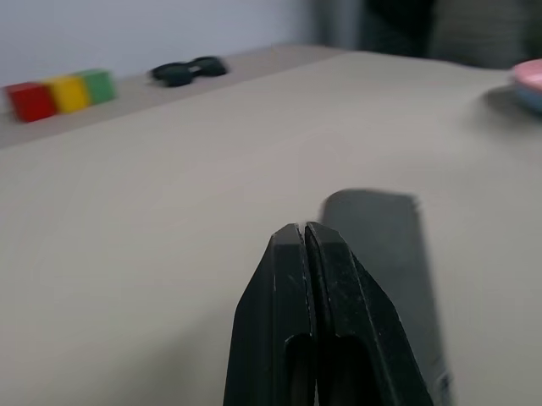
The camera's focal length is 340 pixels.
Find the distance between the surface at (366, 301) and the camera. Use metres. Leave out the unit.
0.064
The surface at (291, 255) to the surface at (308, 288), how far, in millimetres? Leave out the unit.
10
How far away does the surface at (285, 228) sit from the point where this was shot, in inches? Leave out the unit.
3.6
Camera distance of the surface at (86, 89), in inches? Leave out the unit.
17.8
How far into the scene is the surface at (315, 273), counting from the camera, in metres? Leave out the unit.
0.070
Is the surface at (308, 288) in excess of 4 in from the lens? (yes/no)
no
